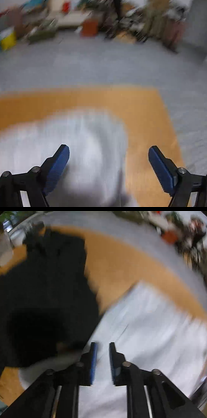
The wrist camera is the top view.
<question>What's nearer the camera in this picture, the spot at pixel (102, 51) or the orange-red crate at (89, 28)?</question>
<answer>The spot at pixel (102, 51) is closer to the camera.</answer>
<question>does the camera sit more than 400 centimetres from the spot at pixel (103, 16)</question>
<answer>no</answer>
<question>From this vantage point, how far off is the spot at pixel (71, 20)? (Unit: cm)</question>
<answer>The camera is 167.2 centimetres from the spot at pixel (71, 20).</answer>
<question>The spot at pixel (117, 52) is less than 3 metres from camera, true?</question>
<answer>yes</answer>
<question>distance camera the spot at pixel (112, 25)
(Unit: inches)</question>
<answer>The camera is 66.6 inches from the spot at pixel (112, 25).</answer>
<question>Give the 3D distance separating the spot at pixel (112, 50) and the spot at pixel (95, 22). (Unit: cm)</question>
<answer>Roughly 69.8 centimetres.</answer>
